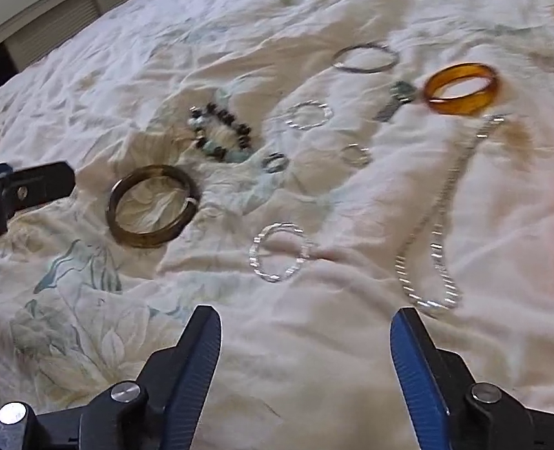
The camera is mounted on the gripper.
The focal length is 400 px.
> How far off is pixel [451, 46] from whoever took this picture? No need to be exact. Tell me briefly.
Around 37 centimetres.
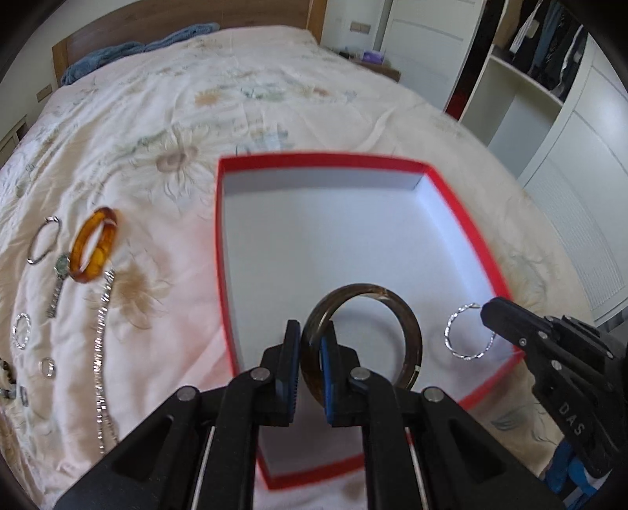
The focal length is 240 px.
> How far off is pixel [196, 135] from whoever took this picture? No need to be exact. Tell me briefly.
Around 24 centimetres.
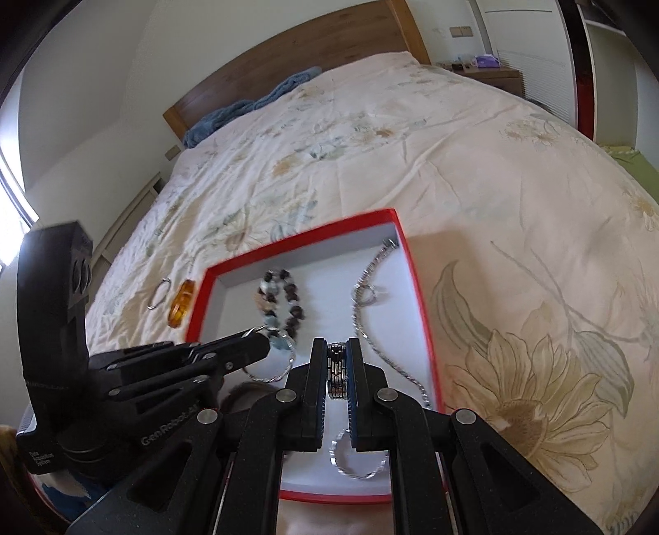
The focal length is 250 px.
> How far off is pixel [471, 377] from whoever took this picture? No need to be exact. Tell me briefly.
Around 14 centimetres.
